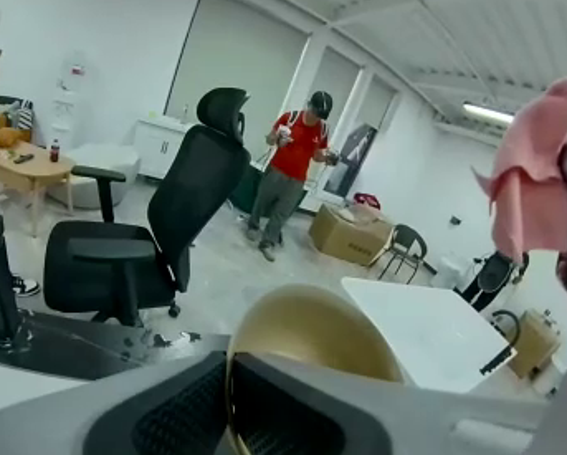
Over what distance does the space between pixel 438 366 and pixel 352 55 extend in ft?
13.041

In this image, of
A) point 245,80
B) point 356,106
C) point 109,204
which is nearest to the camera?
point 109,204

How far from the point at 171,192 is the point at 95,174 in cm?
35.1

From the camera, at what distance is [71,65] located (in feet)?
5.765

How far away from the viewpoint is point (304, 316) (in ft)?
0.464

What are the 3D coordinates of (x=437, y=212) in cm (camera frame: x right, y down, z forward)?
(294.6, -27.8, 460.1)

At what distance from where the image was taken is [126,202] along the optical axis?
2.086 metres

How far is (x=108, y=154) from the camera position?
1.892 m

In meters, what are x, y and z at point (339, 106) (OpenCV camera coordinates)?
(0.924, -1.866, 3.744)

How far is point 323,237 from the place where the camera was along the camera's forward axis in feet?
10.145

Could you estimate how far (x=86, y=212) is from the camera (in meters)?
1.664

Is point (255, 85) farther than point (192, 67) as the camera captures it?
Yes

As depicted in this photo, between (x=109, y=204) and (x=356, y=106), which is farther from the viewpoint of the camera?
(x=356, y=106)

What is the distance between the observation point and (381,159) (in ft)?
14.590

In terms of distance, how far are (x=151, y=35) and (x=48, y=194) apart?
214.3cm

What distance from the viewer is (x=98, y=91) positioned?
2.169 m

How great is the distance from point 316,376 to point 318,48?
399.5cm

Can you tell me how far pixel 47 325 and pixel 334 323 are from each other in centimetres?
38.6

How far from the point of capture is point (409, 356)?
924 mm

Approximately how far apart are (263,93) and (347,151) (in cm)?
186.1

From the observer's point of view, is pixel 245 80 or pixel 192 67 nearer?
pixel 192 67

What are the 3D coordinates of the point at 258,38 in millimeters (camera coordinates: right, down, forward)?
(-222, -2475, 2829)

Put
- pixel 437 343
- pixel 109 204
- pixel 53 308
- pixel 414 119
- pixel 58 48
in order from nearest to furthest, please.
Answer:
pixel 53 308, pixel 109 204, pixel 437 343, pixel 58 48, pixel 414 119
